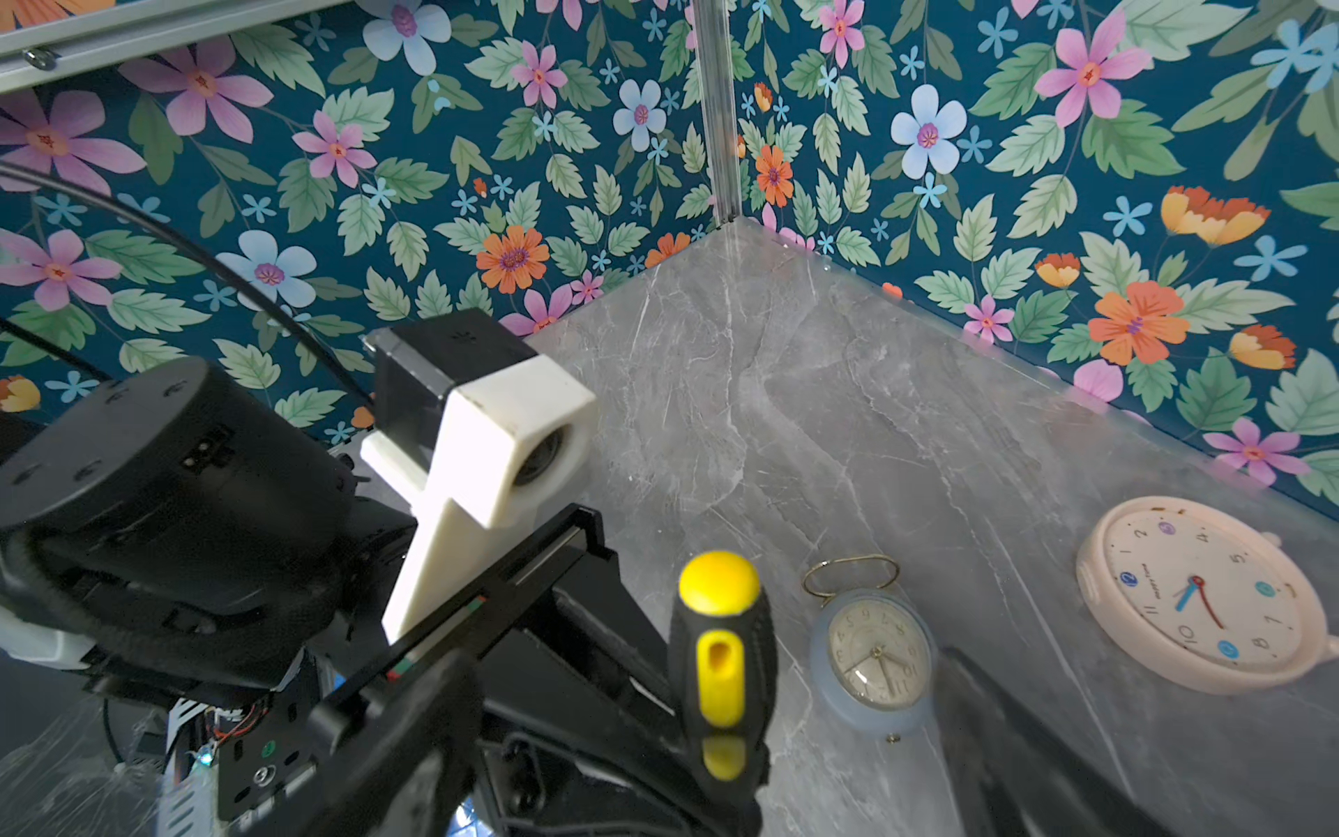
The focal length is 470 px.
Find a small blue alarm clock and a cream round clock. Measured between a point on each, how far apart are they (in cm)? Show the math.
Small blue alarm clock: at (872, 646), depth ≈ 32.1 cm
Cream round clock: at (1197, 594), depth ≈ 32.5 cm
Difference in the image plane ≈ 23.0 cm
Depth difference = 32.5 − 32.1 = 0.4 cm
Total distance = √(difference in the image plane² + depth difference²) = √(23.0² + 0.4²) = 23.0 cm
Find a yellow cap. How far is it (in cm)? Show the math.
Location: (718, 579)
Edges: (679, 583), (759, 583)
Span in pixels = 759 − 679 = 80 px
Real span ≈ 1.5 cm
Distance = focal length × real span ÷ span in pixels = 470 × 1.5 ÷ 80 = 8.8 cm
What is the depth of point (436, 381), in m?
0.095
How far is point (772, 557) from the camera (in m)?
0.418
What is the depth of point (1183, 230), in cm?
37.4
